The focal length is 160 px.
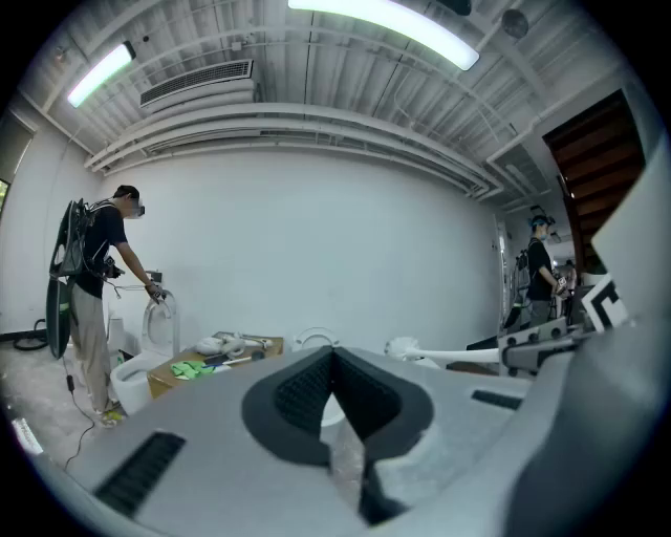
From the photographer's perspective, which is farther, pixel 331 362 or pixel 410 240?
pixel 410 240

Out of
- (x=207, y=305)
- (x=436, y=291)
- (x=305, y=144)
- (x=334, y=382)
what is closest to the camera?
(x=334, y=382)

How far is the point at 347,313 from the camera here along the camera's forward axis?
1350 millimetres

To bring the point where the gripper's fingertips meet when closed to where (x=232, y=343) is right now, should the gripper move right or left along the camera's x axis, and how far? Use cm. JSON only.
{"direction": "left", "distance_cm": 64.7}

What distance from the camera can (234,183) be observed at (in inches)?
50.12

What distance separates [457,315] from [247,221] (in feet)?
8.10

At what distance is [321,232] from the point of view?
1.38m

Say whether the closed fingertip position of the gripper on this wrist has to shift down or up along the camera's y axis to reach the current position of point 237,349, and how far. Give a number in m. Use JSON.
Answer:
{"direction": "down", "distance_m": 0.469}

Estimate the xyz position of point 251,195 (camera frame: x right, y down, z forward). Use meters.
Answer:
(-0.770, -0.678, 1.295)

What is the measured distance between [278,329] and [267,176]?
55.70 inches

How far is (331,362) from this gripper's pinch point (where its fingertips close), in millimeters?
18

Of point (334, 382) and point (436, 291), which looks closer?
point (334, 382)

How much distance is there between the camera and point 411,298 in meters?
1.48

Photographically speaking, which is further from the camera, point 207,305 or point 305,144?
point 305,144

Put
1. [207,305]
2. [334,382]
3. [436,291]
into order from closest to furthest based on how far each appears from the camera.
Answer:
1. [334,382]
2. [207,305]
3. [436,291]

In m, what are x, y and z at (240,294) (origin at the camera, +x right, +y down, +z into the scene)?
(-0.784, 0.216, 1.206)

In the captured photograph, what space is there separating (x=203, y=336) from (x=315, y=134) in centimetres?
221.5

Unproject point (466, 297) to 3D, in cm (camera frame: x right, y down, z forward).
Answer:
(164.7, 36.1, 162.8)

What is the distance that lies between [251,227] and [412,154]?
1.88 m

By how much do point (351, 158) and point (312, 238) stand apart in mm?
1018

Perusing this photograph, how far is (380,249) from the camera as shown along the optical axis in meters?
1.46

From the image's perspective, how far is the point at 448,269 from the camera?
1.60 m

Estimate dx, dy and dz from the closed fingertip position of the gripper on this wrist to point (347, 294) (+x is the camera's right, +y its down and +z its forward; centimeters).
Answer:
(10.9, 17.1, 125.6)

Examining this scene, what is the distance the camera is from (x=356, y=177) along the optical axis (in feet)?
4.92

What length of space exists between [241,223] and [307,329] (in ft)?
3.48

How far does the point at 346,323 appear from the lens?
1.34 meters

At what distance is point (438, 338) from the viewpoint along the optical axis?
1.50 m
